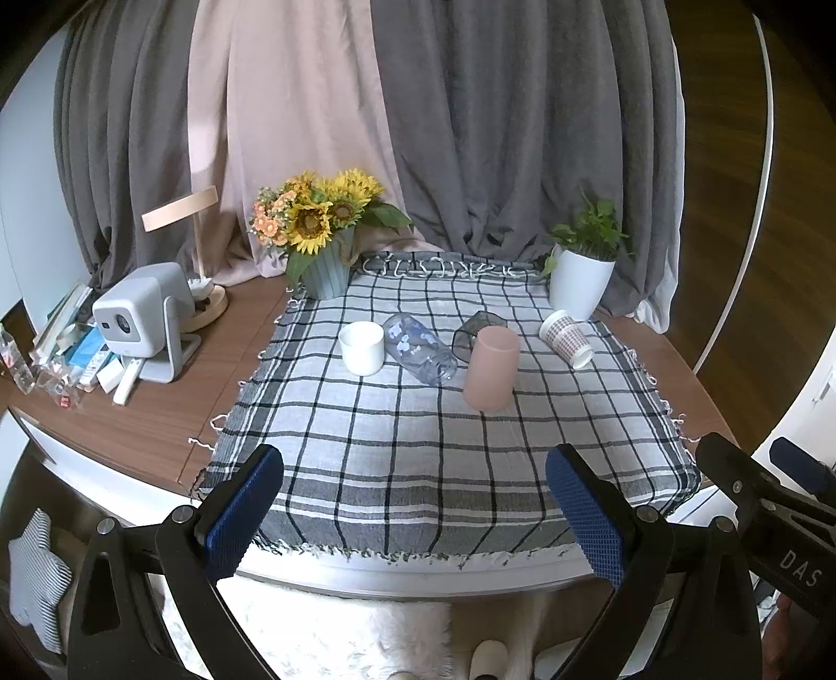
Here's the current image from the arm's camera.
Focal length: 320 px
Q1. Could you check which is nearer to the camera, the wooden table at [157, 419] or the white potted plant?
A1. The wooden table

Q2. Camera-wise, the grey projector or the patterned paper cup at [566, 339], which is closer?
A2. The grey projector

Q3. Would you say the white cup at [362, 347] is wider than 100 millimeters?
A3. No

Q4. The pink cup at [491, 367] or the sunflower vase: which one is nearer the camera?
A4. The pink cup

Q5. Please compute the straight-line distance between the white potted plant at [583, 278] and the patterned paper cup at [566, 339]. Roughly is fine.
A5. 165 millimeters

